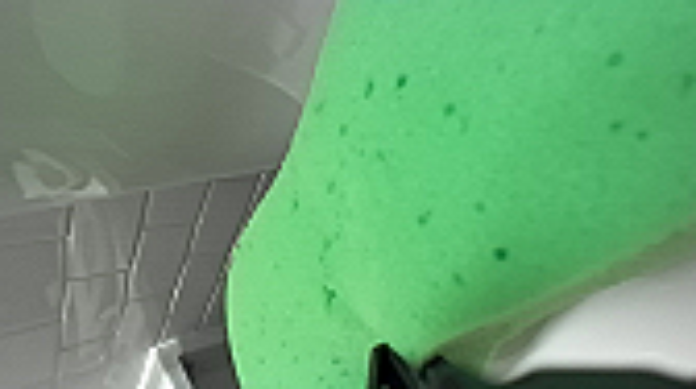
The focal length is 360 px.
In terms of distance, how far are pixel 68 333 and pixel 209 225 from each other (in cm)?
26.1

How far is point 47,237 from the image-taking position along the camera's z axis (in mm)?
426

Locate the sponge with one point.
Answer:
[466, 155]

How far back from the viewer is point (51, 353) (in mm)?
548

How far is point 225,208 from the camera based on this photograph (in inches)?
22.55

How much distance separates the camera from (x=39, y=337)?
515mm

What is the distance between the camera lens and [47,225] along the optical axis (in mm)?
415

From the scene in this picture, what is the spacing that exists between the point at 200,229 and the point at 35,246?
7.98 inches

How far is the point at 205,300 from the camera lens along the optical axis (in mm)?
701

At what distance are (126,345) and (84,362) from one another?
0.06m

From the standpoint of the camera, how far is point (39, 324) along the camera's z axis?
0.50 metres

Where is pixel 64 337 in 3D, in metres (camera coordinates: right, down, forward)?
(-0.413, 0.211, 0.542)

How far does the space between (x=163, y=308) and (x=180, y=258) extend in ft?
0.41

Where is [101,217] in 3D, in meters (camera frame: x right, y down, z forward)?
(-0.297, 0.025, 0.452)

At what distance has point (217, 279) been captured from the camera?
0.68m
